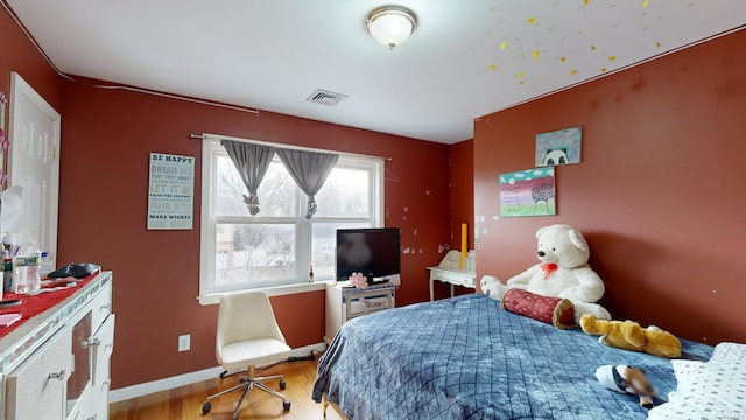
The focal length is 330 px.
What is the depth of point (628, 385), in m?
1.236
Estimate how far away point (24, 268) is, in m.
1.171
